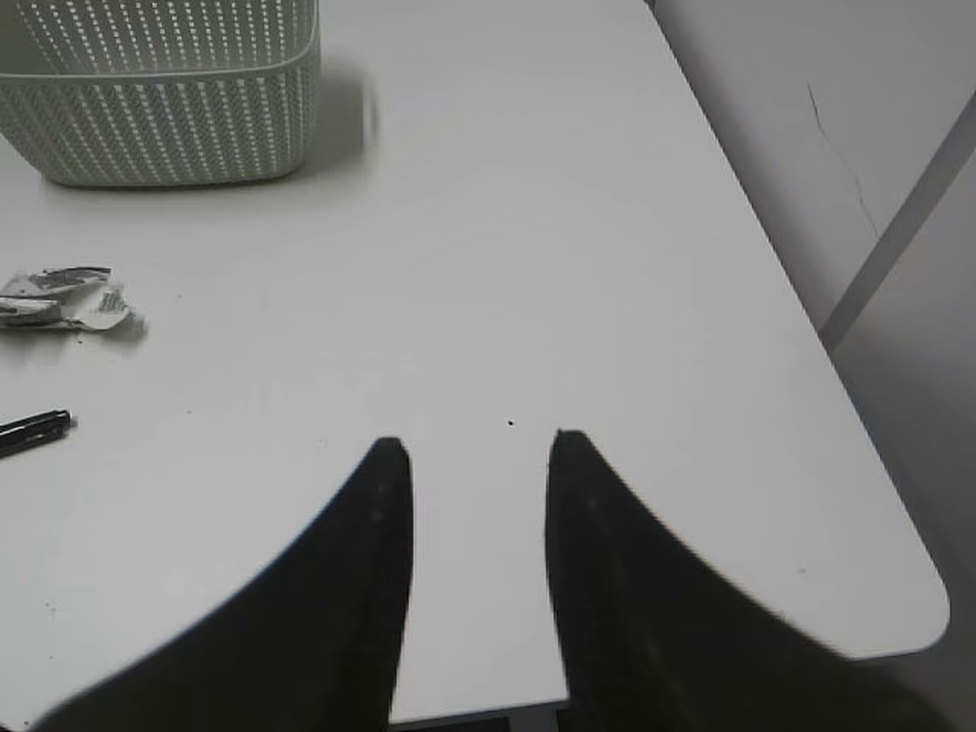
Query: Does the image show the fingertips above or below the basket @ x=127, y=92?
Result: Below
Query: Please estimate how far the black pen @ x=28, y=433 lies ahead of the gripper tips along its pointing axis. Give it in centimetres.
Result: Approx. 22.2 cm
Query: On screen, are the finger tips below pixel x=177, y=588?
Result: No
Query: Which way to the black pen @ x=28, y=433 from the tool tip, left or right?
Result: Left
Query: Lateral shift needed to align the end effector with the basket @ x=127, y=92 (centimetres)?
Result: 19.3 cm left
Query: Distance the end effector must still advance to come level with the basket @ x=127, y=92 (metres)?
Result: Approx. 0.346 m
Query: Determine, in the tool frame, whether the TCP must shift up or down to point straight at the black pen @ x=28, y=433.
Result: Down
